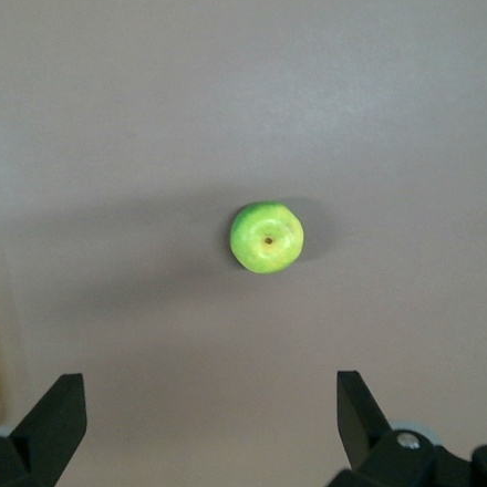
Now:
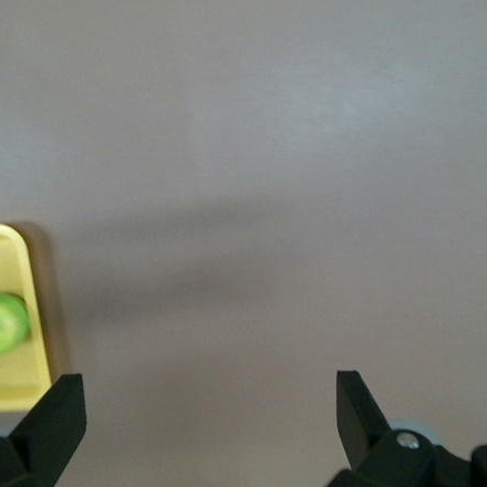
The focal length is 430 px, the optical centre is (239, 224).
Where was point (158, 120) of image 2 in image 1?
[91, 137]
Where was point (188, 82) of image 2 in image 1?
[122, 98]
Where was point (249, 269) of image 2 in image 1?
[190, 295]
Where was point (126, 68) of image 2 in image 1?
[55, 81]
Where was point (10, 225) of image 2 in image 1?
out of view
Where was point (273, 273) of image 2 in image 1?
[215, 299]
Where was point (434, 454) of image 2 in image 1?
on the gripper
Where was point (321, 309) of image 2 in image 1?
[265, 335]
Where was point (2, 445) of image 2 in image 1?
on the gripper
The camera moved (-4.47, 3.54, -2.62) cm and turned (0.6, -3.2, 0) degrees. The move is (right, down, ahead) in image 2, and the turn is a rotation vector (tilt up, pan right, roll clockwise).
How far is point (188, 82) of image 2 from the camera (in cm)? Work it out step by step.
Match in image 1: (122, 98)
Lens distortion: small
Without the rotation = (122, 98) rotated by (-0.6, 3.2, 0) degrees = (148, 105)
Disparity in x = 148 - 188 = -40 px
Pixels from centre = 148 - 239 = -91 px
Depth = (focal length * move right - pixels from centre * move ahead) / disparity = (430 * (-4.47) - (-91) * (-2.62)) / (-40) = (-1922.1 - 238.42) / (-40) = -2160.52 / (-40) = 54.0 cm
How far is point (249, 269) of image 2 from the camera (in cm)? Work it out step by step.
Match in image 1: (190, 295)
Lens distortion: small
Without the rotation = (190, 295) rotated by (-0.6, 3.2, 0) degrees = (214, 299)
Disparity in x = 214 - 249 = -35 px
Pixels from centre = 214 - 239 = -25 px
Depth = (focal length * move right - pixels from centre * move ahead) / disparity = (430 * (-4.47) - (-25) * (-2.62)) / (-35) = (-1922.1 - 65.5) / (-35) = -1987.6 / (-35) = 56.8 cm
